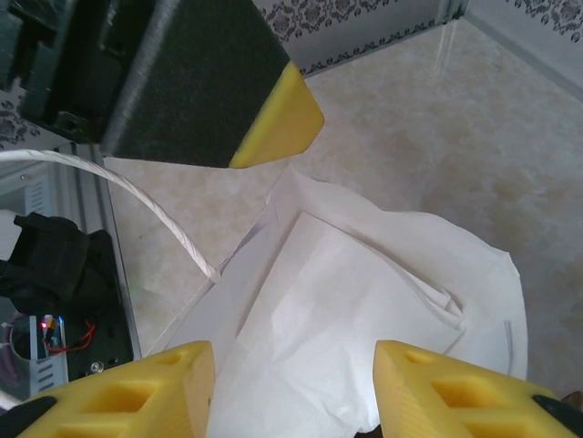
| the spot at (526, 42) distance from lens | 61.1 cm |
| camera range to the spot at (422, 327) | 19.0 cm |
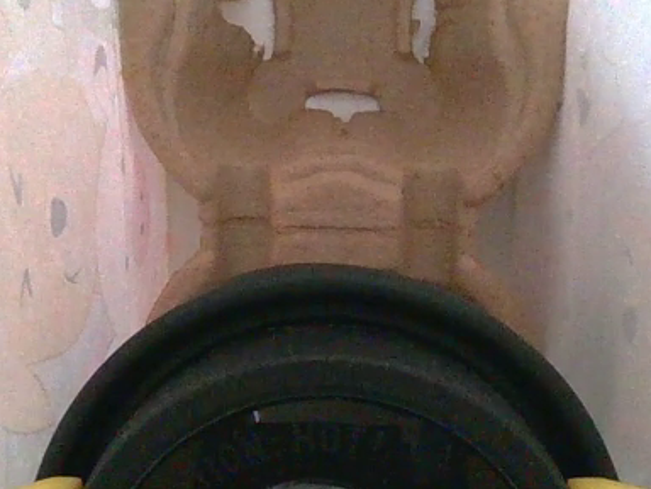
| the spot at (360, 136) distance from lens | 18.3 cm |
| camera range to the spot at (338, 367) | 7.3 cm |
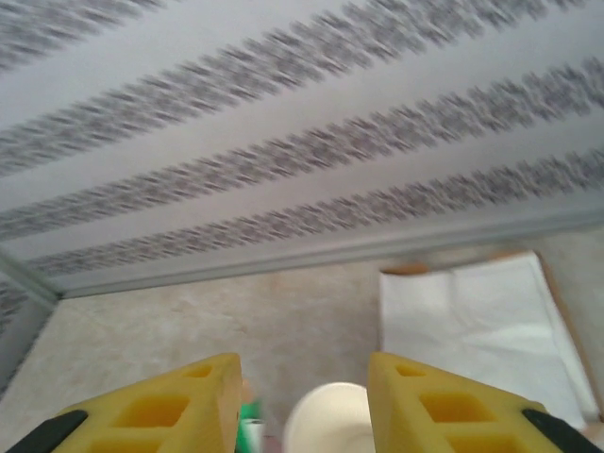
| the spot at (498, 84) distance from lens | 43.3 cm |
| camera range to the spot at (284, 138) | 52.2 cm |
